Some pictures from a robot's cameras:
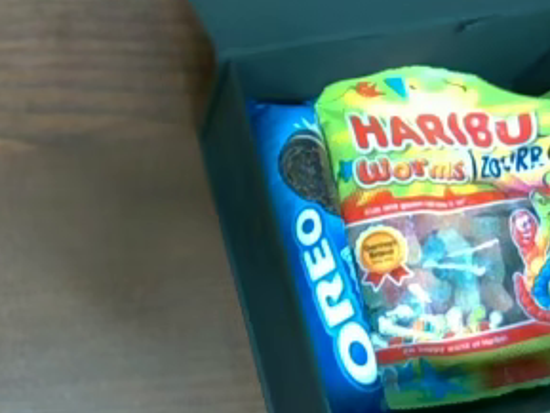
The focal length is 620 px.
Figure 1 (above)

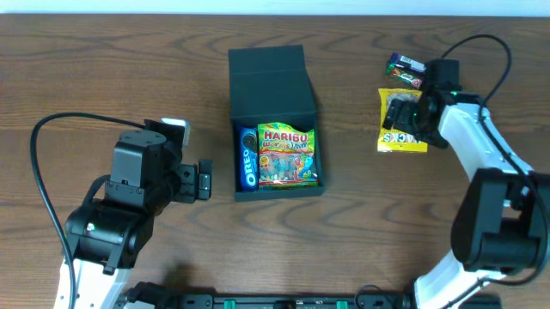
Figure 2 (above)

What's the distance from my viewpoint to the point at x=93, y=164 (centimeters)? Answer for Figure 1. roughly 33.3 cm
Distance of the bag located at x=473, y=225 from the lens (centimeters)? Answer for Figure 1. roughly 34.1 cm
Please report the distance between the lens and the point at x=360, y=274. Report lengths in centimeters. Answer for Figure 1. roughly 33.0 cm
